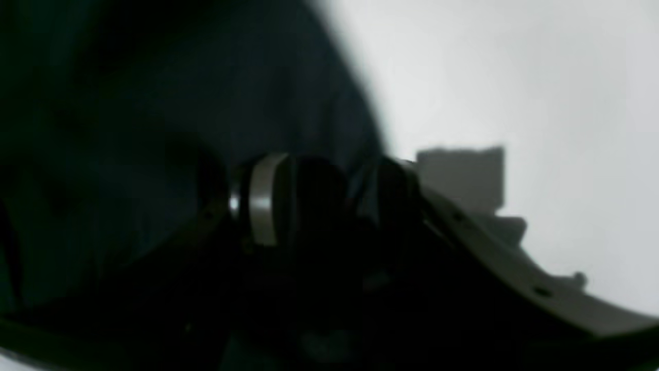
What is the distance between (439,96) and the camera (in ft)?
0.471

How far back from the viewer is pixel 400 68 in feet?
0.470

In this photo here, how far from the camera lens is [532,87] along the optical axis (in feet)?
0.460

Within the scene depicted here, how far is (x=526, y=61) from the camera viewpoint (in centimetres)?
13.9

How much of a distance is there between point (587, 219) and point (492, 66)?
0.305ft

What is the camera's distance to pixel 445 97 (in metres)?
0.143

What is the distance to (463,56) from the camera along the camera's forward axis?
141 millimetres

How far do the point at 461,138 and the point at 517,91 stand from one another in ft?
0.116

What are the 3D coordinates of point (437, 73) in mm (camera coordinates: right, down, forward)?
(54, -57, 142)

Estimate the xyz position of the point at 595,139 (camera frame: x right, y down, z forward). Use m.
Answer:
(0.134, -0.023, 0.140)

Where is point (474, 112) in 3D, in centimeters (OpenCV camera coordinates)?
(7.3, -3.7, 14.3)

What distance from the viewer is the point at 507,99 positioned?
141mm

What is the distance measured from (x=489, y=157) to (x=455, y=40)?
0.061m

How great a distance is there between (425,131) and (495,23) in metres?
0.062

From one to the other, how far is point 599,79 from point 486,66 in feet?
0.183

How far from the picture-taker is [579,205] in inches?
5.68

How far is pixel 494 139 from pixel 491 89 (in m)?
0.025

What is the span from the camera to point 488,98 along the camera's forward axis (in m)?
0.142
